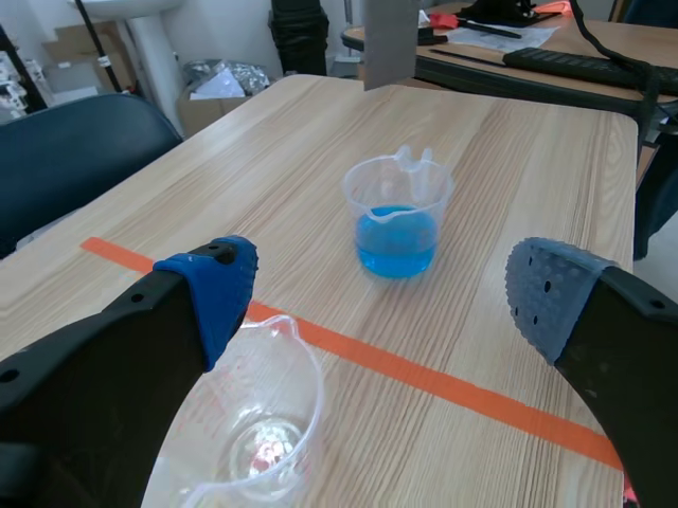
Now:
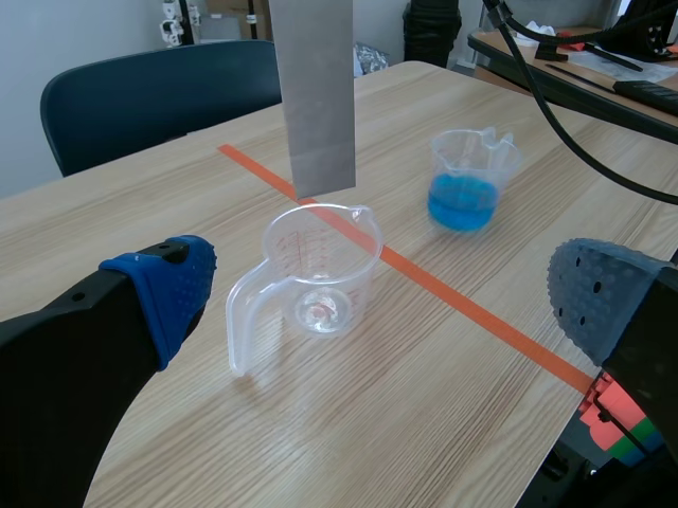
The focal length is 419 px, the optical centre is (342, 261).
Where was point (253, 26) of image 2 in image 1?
[109, 69]
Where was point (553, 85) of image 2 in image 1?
[444, 70]
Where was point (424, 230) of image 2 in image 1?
[362, 290]
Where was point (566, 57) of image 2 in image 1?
[445, 38]
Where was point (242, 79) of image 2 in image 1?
[95, 146]
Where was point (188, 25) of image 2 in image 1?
[30, 84]
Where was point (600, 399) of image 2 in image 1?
hidden
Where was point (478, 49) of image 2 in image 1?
[354, 47]
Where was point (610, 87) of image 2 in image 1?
[500, 61]
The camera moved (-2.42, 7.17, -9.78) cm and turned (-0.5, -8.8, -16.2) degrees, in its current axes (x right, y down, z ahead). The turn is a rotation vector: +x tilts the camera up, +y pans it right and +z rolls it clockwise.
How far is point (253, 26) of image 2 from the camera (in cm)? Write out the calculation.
Same point in image 1: (109, 69)
Lens distortion: small
Corrected for the turn = (109, 69) rotated by (0.5, 8.8, 16.2) degrees = (244, 30)
Parallax in x = 244 − 253 = -9 px, too small to triangulate
Estimated depth ≈ 193.3 cm
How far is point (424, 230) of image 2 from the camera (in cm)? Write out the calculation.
Same point in image 1: (362, 290)
Lens distortion: small
Corrected for the turn = (362, 290) rotated by (0.5, 8.8, 16.2) degrees = (418, 301)
Parallax in y = 301 − 230 = 71 px
Pixels from centre = 301 − 261 = 40 px
Depth = (focal length × move down − pixels from centre × move ahead) / parallax = (419 × 7.17 − 40 × (-9.78)) / 71 = (3004.23 − (-391.2)) / 71 = 3395.43 / 71 = 47.8 cm
